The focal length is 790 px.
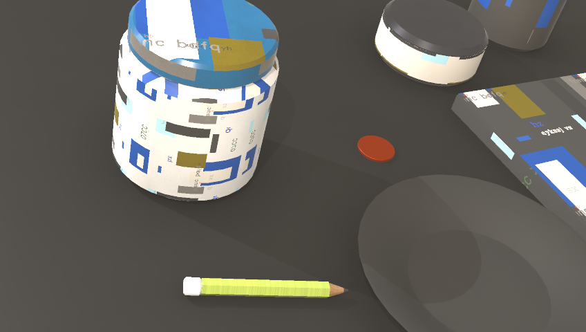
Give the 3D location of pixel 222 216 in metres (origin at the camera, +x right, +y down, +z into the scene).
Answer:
(-0.041, 0.029, 0.457)

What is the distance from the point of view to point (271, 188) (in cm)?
48.4

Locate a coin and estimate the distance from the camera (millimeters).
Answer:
[376,149], 532 millimeters

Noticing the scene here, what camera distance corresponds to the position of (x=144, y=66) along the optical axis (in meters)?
0.412

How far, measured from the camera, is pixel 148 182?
44.8 centimetres

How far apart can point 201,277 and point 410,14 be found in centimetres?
29.8

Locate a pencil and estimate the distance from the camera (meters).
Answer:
(260, 288), 0.412 meters

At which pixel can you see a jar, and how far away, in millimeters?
(193, 95), 407 millimeters

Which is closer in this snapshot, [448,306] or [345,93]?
[448,306]

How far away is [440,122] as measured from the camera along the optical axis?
57.6 cm

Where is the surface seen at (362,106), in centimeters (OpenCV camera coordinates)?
(5.0, -4.3, 57.0)

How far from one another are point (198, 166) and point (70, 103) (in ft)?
0.394

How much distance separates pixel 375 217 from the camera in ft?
1.500

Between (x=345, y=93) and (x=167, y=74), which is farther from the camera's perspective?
(x=345, y=93)

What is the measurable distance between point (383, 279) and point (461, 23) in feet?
0.899

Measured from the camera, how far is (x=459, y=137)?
0.566 m

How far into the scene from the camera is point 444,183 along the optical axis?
1.620 feet

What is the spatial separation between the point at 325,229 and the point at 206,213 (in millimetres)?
70

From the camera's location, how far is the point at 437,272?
0.453 meters

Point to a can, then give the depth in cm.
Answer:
(430,41), 59.1 cm

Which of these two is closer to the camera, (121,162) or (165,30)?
(165,30)
